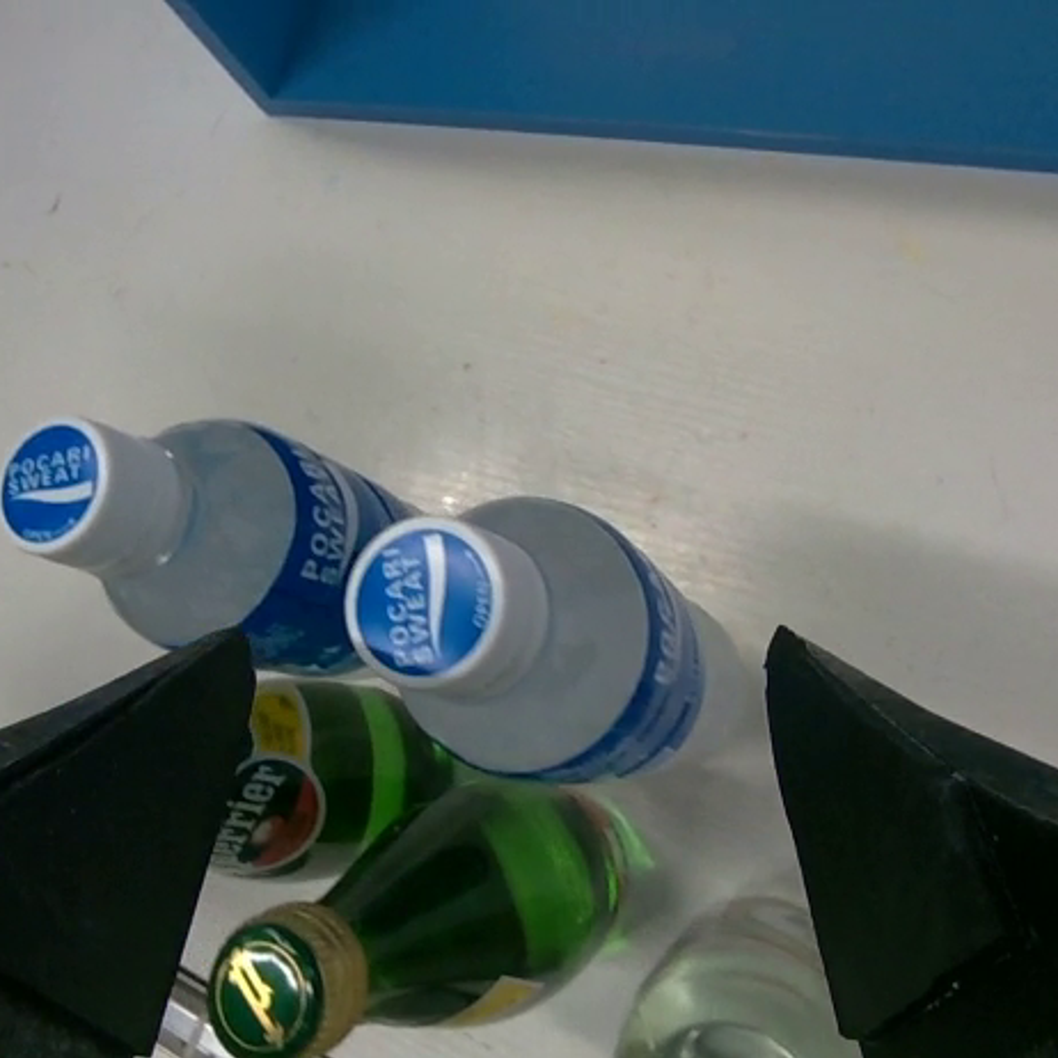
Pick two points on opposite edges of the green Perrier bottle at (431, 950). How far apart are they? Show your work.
Real size ≈ 5.0 cm
Endpoints: (367, 849), (478, 1023)
Size in pixels = sqrt((478 - 367)^2 + (1023 - 849)^2) = 206 px
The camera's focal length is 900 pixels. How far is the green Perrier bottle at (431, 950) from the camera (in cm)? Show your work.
Depth = focal length * real size / size in pixels = 900 * 5.0 / 206 = 21.8 cm
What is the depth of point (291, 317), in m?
0.425
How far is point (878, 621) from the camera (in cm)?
31.9
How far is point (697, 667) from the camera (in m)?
0.223
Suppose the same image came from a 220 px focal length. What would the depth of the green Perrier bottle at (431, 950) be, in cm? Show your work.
Depth = focal length * real size / size in pixels = 220 * 5.0 / 206 = 5.3 cm
